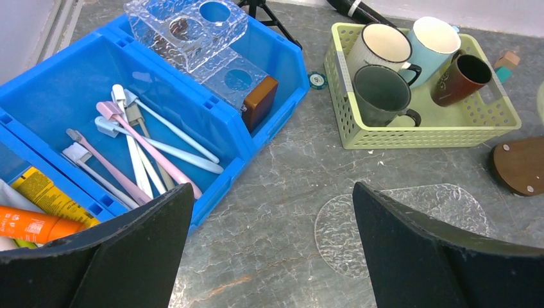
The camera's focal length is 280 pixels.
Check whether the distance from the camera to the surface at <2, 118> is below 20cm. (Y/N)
N
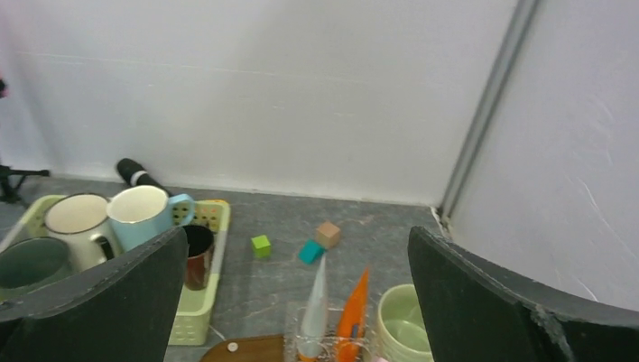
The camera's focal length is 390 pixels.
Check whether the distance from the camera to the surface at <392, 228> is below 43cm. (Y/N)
N
